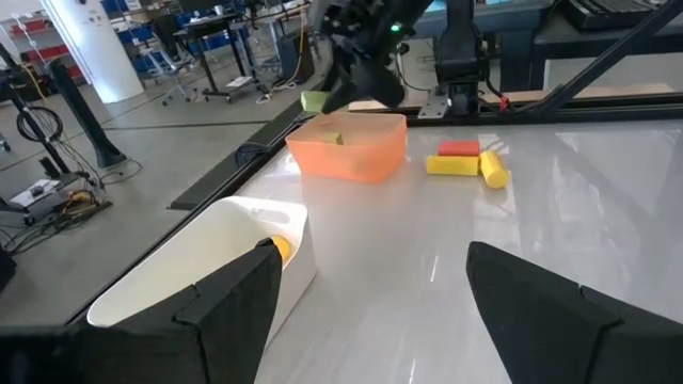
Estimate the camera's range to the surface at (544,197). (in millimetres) The distance between the lens and the surface at (544,197) is 458 millimetres.
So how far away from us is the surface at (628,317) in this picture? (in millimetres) The camera sees the surface at (628,317) at a depth of 61 millimetres.
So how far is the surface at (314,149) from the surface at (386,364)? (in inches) Measured in 3D, the distance from the surface at (314,149) to the surface at (386,364) is 15.1 inches.
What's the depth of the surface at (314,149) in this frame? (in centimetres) The surface at (314,149) appears at a camera distance of 59.8 centimetres.
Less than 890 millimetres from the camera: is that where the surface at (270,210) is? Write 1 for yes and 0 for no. 1
